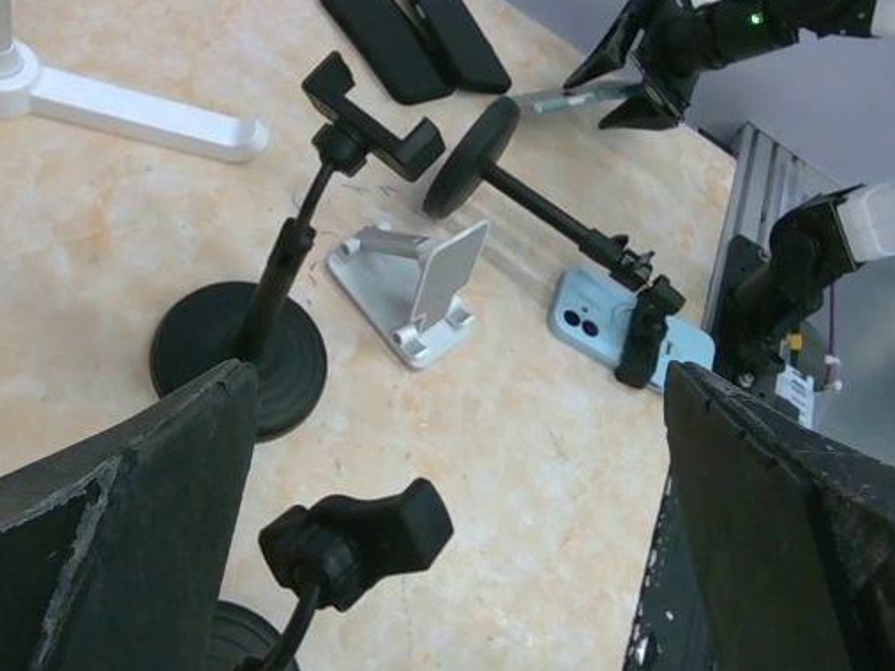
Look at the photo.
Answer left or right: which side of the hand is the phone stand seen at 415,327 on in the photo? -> Left.
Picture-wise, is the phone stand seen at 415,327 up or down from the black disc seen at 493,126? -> Down.
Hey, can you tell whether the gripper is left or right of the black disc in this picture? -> Left.
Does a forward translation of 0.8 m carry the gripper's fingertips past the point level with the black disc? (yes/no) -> Yes.
